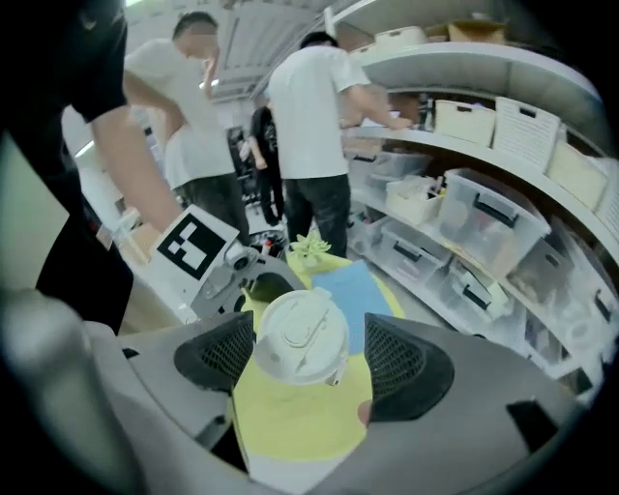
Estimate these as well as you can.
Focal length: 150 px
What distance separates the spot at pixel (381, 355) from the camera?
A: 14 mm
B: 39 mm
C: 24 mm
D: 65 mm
D

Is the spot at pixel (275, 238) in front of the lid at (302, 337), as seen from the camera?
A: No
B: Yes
A

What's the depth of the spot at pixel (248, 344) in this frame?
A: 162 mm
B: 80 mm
B

